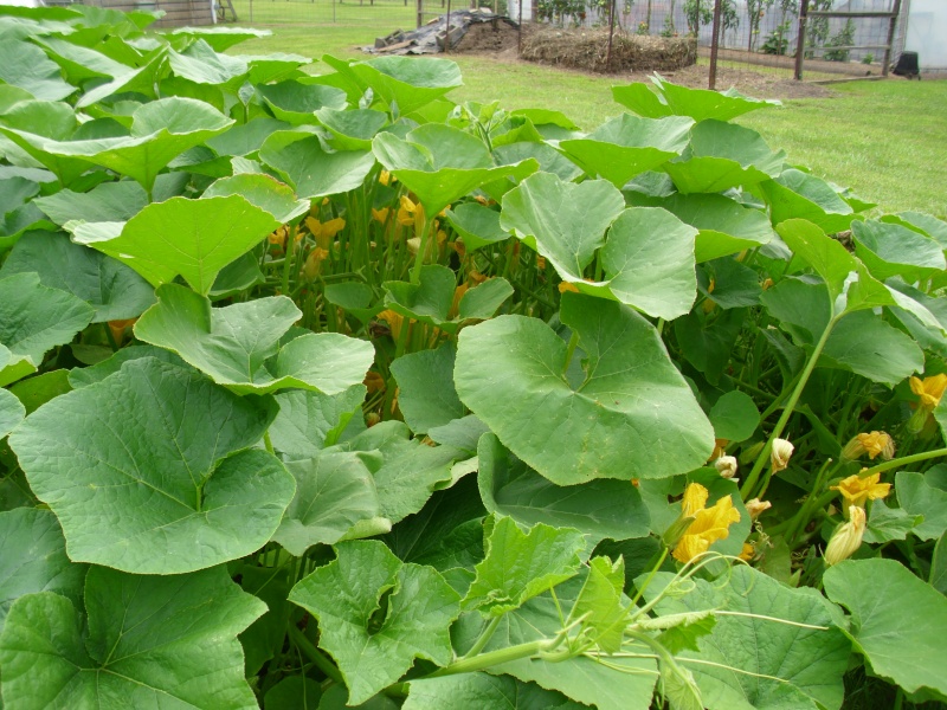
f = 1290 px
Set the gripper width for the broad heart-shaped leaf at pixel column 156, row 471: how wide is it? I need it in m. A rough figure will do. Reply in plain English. I'd say 0.3 m.
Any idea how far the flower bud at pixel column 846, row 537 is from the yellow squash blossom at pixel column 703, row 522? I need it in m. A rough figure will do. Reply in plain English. 0.2 m
